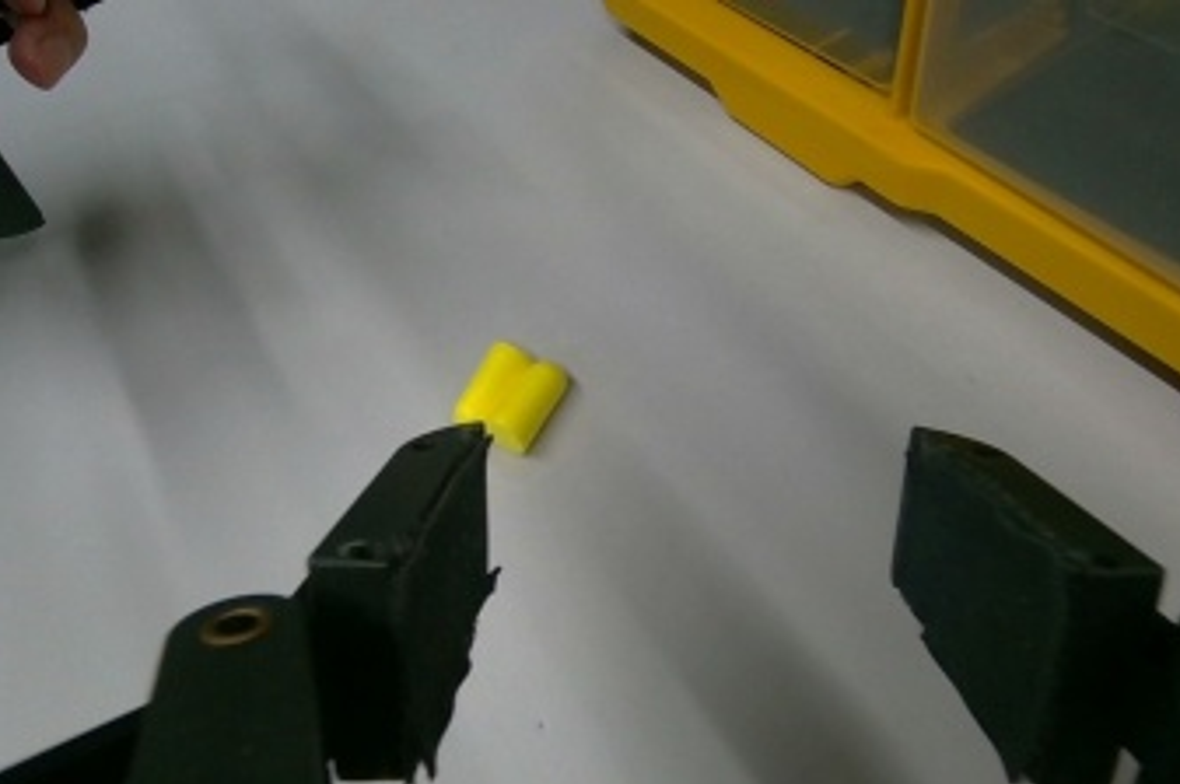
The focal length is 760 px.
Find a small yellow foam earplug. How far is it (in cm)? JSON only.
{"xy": [519, 383], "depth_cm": 19.1}
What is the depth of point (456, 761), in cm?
15.6
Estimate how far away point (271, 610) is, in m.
0.067
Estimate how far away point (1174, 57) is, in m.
0.132
